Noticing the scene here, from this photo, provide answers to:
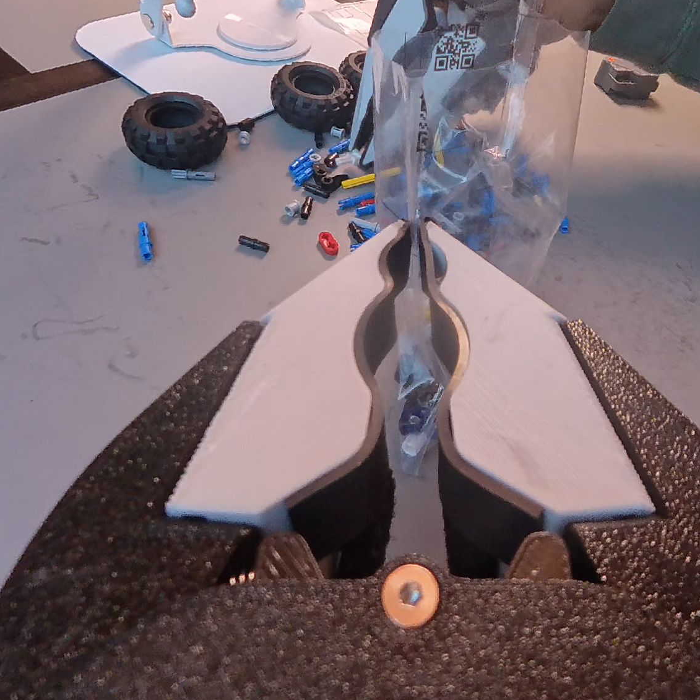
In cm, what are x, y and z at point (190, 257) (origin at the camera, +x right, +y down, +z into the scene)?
(-8.0, -5.1, 26.8)

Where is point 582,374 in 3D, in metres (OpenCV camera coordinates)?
(0.040, 0.004, 0.081)

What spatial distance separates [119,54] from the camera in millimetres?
362

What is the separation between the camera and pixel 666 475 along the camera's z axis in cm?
6.6

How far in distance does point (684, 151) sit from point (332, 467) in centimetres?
44.0

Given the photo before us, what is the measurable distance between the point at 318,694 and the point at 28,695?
2.9 centimetres

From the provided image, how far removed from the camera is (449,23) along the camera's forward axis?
27.1 cm

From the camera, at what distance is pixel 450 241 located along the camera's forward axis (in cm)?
11.8

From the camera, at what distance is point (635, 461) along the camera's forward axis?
0.068 metres

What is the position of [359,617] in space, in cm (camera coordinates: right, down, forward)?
(0.2, 2.6, 5.5)

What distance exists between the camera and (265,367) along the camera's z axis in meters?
0.091

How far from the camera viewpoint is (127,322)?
0.807 ft

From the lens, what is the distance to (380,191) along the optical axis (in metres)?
0.150

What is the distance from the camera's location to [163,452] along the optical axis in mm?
79
